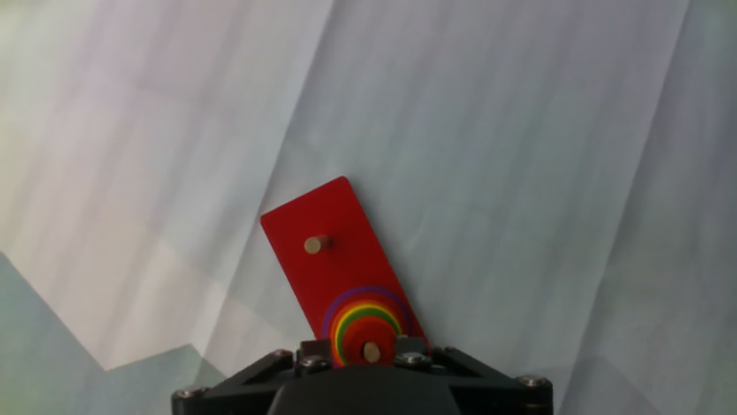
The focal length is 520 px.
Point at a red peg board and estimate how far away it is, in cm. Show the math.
Position in the image: (349, 265)
Edges: (297, 298), (385, 255)
Span in pixels = √((385 − 297)² + (298 − 255)²) = 98 px
Actual span ≈ 5.8 cm
Depth = focal length × actual span / span in pixels = 520 × 5.8 / 98 = 30.8 cm
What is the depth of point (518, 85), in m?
0.334
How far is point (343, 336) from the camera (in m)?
0.271
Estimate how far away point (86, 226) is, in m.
0.318
